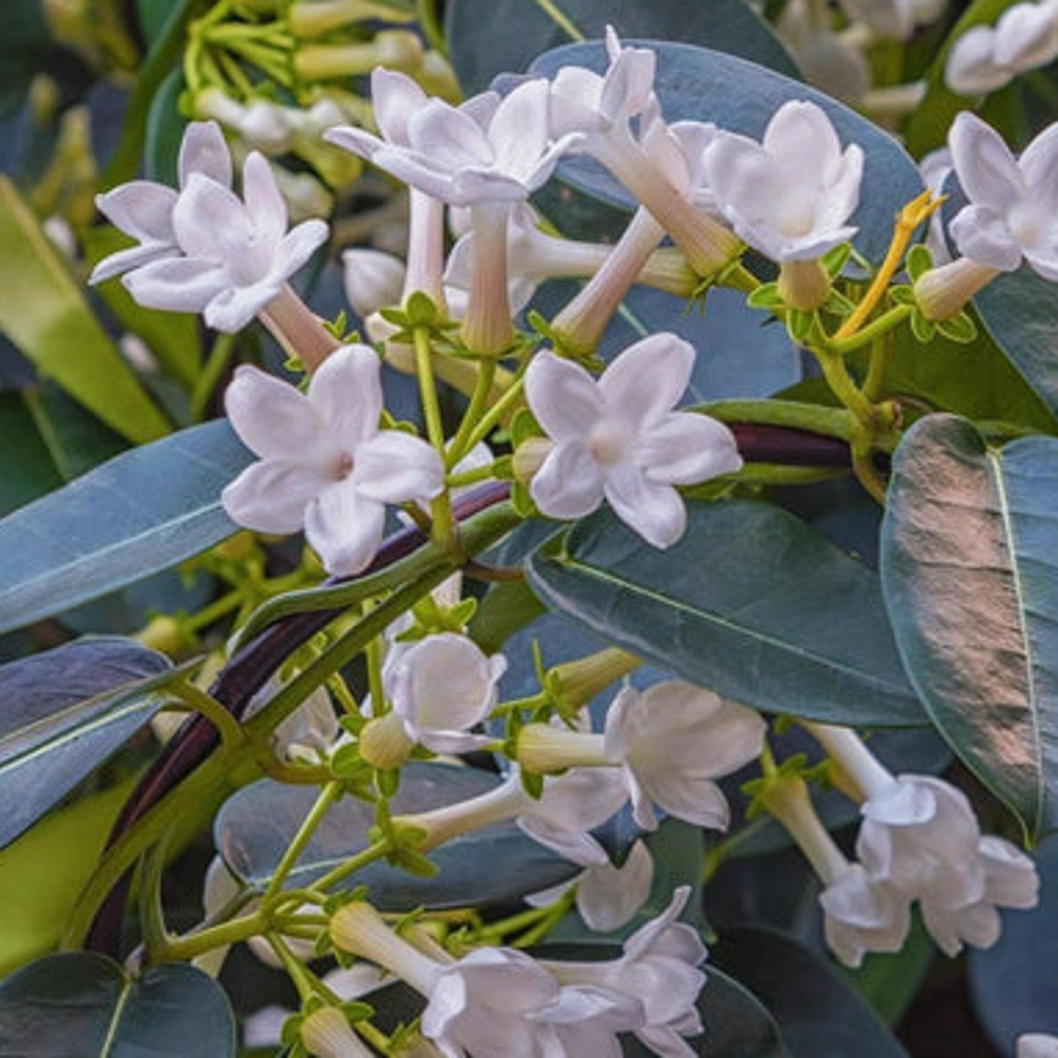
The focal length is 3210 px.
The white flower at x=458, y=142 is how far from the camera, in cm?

~51.4 cm

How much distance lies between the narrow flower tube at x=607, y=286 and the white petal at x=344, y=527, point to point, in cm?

~7.8 cm

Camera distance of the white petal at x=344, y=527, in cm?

~48.8 cm

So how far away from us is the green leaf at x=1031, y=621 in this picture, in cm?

~49.3 cm

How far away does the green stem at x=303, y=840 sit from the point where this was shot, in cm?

~53.2 cm

